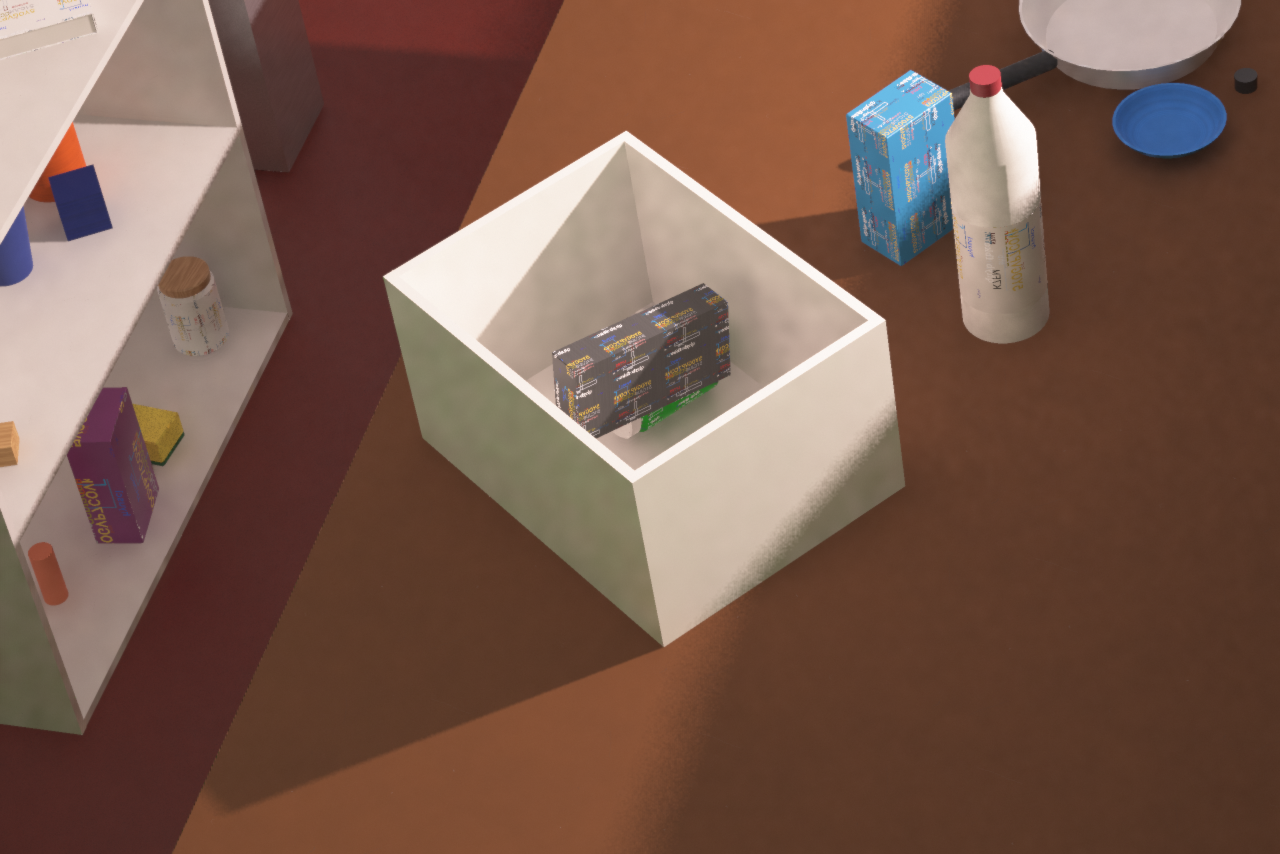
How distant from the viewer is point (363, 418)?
4701 mm

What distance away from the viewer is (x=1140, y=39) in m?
4.01

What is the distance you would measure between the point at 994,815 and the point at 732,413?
43.6cm

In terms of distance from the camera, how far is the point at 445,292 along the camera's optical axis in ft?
11.86

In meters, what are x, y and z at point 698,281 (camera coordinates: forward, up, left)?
(3.695, 0.146, -0.059)

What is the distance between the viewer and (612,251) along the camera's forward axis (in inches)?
147.12

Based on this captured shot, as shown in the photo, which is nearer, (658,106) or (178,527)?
(658,106)

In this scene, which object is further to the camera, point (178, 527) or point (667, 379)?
point (178, 527)

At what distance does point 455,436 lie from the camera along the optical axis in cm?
363.5

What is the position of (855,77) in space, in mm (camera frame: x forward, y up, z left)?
(4038, 384, -236)

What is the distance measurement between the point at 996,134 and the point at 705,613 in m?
0.54

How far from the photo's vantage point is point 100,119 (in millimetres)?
4680

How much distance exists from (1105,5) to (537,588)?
101.5 centimetres

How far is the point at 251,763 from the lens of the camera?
3.43 metres

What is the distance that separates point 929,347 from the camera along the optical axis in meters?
3.71

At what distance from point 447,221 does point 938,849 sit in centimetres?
190.3

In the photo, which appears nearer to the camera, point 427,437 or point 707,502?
point 707,502
